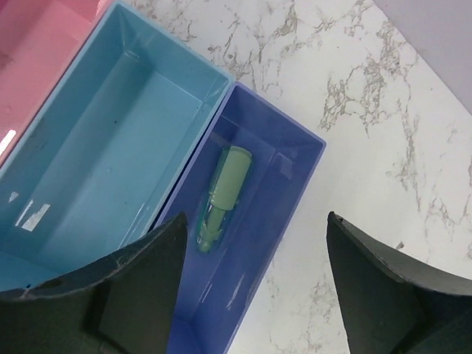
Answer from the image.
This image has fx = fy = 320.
Question: hand lined up w/ the purple-blue bin located at <221, 279> to within 50 millimeters? Yes or no?
Answer: no

Question: How far to the side of the end effector does the light blue bin located at <92, 172> lie in millimeters?
Answer: 116 to the left

Question: Forward distance along the gripper's axis, fingertips to the purple-blue bin located at <221, 279> in millimeters?
Answer: 18

Question: In this image, is the pink bin located at <47, 17> less than 300 millimeters from the tips of the fingers? Yes or no?
Answer: yes

Question: What's the distance from my viewpoint to the light blue bin located at <92, 172> in millimeters?
Answer: 224

